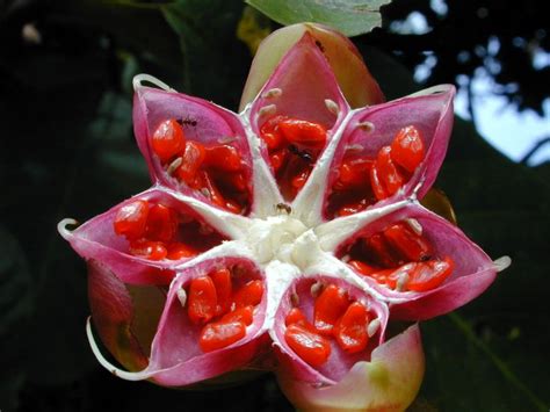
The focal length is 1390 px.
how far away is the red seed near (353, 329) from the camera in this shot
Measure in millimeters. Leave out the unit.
157
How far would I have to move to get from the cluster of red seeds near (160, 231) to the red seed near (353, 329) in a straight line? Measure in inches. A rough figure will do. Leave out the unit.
1
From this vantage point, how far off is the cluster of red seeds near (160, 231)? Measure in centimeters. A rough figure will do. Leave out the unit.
16
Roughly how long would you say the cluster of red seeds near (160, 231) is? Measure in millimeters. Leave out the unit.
12
